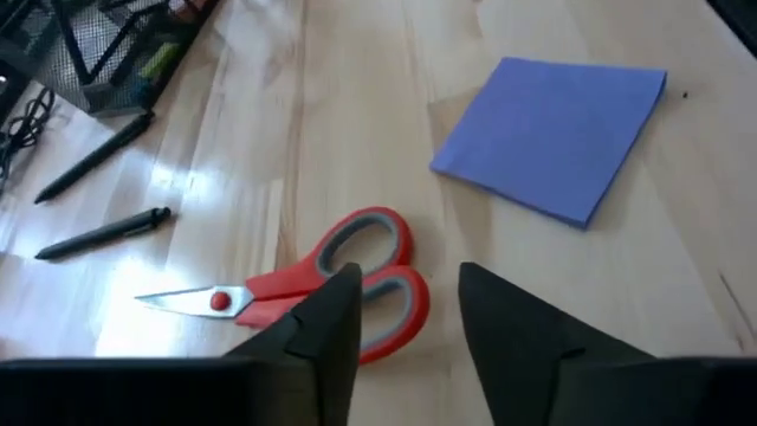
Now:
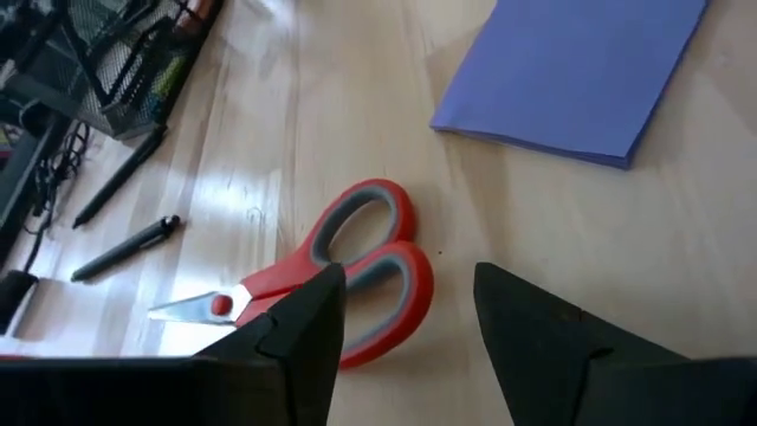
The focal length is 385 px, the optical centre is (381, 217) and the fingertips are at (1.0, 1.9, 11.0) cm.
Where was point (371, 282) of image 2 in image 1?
[374, 296]
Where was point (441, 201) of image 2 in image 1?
[435, 232]
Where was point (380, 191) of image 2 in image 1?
[384, 218]
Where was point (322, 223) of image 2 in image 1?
[328, 239]
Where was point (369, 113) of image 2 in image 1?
[373, 141]
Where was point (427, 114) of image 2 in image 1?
[427, 154]
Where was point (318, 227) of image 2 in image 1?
[325, 242]
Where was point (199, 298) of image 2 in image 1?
[194, 292]
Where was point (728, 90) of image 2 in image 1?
[657, 183]
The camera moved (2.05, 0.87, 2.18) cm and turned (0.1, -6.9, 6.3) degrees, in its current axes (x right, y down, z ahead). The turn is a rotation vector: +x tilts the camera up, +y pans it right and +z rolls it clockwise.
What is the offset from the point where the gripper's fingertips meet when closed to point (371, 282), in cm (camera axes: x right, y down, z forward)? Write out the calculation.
Match in image 1: (374, 296)
Lens distortion: small
Corrected for the turn = (374, 296) rotated by (-0.1, 6.9, -6.3) degrees = (429, 295)
Shift in x = 429 - 371 = 58 px
Pixels from centre = 429 - 381 = 48 px
Depth = (focal length × move right - pixels from centre × move ahead) / shift = (385 × 2.05 - 48 × 2.18) / 58 = (789.25 - 104.64) / 58 = 684.61 / 58 = 11.8 cm
Right of the camera = (x - centre x) × depth / focal length = (371 - 381) × 11.8 / 385 = -0.3 cm
Down from the camera = (y - centre y) × depth / focal length = (282 - 217) × 11.8 / 385 = 2.0 cm
Offset = (right, down, depth) - fingertips = (-0.3, 2.0, 11.8) - (1.0, 1.9, 11.0) = (-1.3, 0.1, 0.8) cm
Between the fingers? maybe
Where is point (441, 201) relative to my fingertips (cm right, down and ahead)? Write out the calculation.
Match in image 1: (435, 232)
Lens distortion: small
Corrected for the turn = (435, 232) rotated by (-0.1, 6.9, -6.3) degrees = (485, 224)
Shift in x = 485 - 441 = 44 px
Pixels from centre = 485 - 381 = 104 px
Depth = (focal length × move right - pixels from centre × move ahead) / shift = (385 × 2.05 - 104 × 2.18) / 44 = (789.25 - 226.72) / 44 = 562.53 / 44 = 12.8 cm
Right of the camera = (x - centre x) × depth / focal length = (441 - 381) × 12.8 / 385 = 2.0 cm
Down from the camera = (y - centre y) × depth / focal length = (201 - 217) × 12.8 / 385 = -0.5 cm
Offset = (right, down, depth) - fingertips = (2.0, -0.5, 12.8) - (1.0, 1.9, 11.0) = (1.0, -2.4, 1.8) cm
Between the fingers? no
